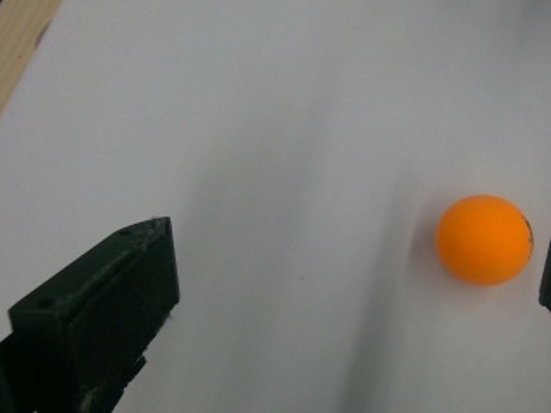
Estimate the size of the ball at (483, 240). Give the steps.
Physical span ≈ 3.8 cm
Edge pixels: (436, 240), (532, 240)
Span in pixels = 532 - 436 = 96 px
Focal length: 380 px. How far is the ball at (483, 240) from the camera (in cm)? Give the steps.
Depth = focal length · physical span / span in pixels = 380 · 3.8 / 96 = 15.0 cm
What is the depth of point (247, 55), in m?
0.246
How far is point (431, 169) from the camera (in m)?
0.203
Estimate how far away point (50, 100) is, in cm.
26.1
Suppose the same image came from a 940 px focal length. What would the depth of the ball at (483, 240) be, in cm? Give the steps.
Depth = focal length · physical span / span in pixels = 940 · 3.8 / 96 = 37.2 cm
